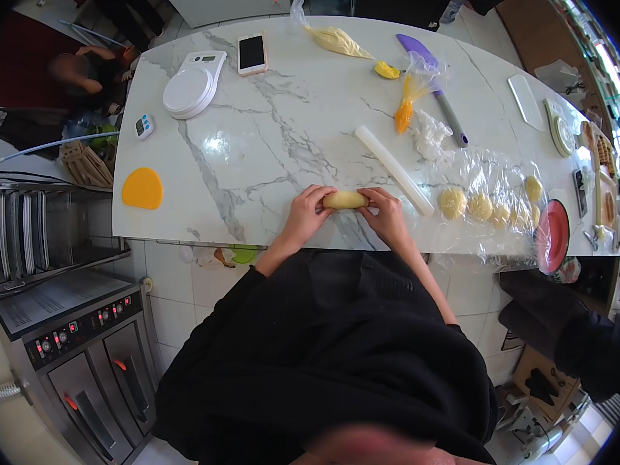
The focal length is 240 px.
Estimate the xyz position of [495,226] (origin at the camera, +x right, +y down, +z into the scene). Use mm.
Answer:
(411, -17, 413)

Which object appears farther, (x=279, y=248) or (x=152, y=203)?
(x=152, y=203)

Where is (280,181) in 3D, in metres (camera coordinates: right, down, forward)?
(-0.059, -0.103, 0.471)

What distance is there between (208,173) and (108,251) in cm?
156.5

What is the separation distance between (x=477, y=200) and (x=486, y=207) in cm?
3.0

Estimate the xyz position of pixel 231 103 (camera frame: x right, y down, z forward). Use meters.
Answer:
(-0.173, -0.292, 0.463)

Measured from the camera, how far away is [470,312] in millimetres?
1309

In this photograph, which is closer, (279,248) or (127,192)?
(279,248)

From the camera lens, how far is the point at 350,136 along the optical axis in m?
0.457

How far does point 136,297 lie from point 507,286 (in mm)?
2415

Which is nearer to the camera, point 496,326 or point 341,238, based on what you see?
point 341,238

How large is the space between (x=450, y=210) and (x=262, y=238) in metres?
0.390

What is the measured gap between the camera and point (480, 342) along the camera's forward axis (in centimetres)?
132.5

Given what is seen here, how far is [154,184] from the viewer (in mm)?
485

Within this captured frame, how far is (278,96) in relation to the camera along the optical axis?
45.7cm

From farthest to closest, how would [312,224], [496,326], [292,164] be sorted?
[496,326], [292,164], [312,224]

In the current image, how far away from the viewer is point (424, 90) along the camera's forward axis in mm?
417

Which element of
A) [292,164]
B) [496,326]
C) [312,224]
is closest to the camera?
[312,224]

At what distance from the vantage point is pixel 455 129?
1.407 ft

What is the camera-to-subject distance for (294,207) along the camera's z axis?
0.413 metres

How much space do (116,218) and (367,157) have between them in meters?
0.661

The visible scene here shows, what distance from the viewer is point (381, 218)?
0.408 m

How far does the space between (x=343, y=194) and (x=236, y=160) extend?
234mm
